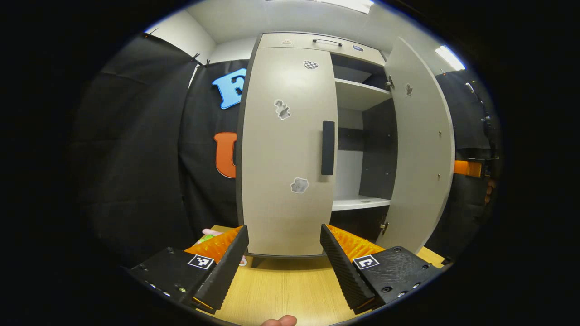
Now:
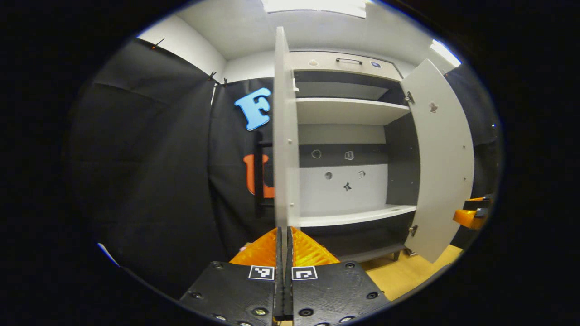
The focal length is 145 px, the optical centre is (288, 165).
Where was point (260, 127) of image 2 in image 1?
[233, 106]
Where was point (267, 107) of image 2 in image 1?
[242, 87]
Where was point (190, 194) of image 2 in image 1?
[162, 171]
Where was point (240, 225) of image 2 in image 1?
[207, 205]
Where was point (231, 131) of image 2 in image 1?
[205, 109]
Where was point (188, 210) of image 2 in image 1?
[159, 188]
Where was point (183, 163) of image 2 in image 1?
[157, 140]
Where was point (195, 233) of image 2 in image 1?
[166, 212]
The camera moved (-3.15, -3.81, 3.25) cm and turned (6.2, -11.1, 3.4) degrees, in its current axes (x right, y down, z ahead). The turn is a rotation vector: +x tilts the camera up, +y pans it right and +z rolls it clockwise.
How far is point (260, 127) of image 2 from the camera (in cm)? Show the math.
Match in image 1: (233, 106)
Lens distortion: too large to triangulate
Depth ≈ 83.2 cm
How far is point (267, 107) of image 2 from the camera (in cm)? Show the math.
Match in image 1: (242, 87)
Lens distortion: too large to triangulate
Depth ≈ 83.5 cm
